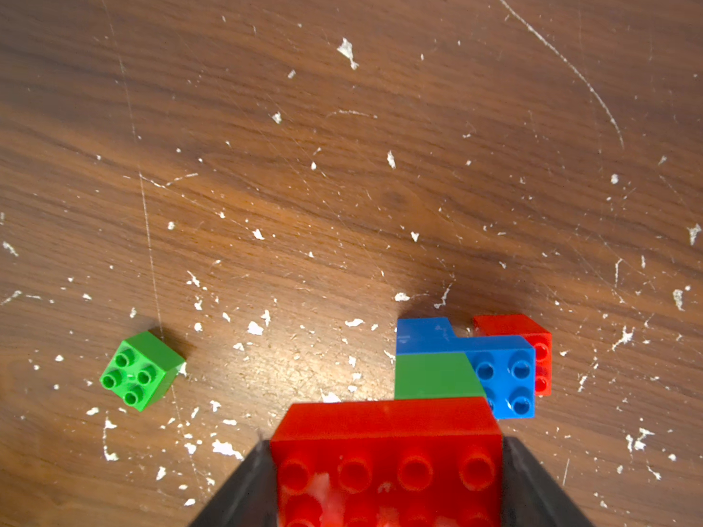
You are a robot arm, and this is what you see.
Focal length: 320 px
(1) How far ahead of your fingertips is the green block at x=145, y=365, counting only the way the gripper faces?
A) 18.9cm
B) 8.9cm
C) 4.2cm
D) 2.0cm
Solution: B)
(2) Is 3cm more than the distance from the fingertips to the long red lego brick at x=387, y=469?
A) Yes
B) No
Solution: A)
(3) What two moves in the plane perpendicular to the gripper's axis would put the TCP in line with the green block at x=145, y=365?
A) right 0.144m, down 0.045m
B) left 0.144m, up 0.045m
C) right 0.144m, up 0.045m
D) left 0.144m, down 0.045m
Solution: D)
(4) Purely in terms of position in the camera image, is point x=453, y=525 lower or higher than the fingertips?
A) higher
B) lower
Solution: B)
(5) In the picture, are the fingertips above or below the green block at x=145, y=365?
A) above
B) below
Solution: B)
